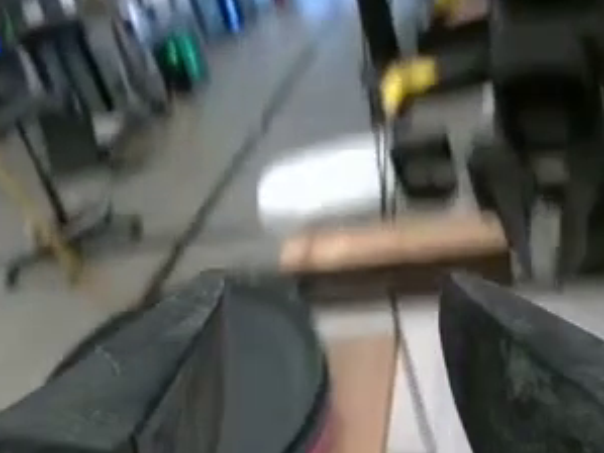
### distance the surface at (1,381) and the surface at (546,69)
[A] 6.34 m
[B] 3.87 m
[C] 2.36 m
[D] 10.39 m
[C] 2.36 m

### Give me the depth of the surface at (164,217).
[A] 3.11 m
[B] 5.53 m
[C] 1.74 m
[A] 3.11 m

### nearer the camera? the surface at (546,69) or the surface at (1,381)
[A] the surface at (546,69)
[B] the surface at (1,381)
[A] the surface at (546,69)

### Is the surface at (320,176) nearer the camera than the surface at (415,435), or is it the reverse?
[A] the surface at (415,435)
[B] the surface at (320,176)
[A] the surface at (415,435)

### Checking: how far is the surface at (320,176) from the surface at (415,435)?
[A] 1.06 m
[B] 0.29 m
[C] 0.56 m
[A] 1.06 m

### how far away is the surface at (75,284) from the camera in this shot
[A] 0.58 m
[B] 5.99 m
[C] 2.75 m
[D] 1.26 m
[C] 2.75 m

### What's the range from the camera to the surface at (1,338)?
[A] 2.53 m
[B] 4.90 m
[A] 2.53 m

